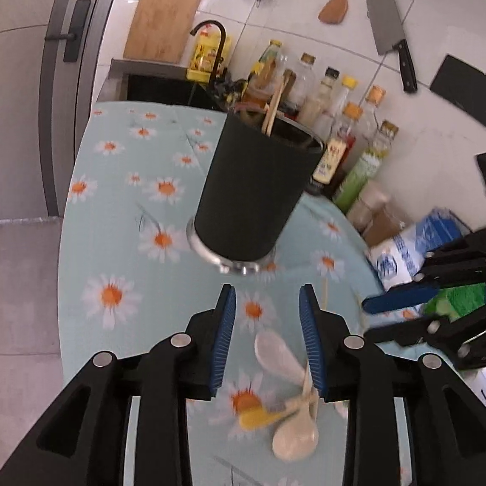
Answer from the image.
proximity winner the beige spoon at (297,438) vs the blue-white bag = the beige spoon
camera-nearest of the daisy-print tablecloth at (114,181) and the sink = the daisy-print tablecloth
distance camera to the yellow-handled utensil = 176 millimetres
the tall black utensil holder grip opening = 99 millimetres
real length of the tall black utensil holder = 190 millimetres
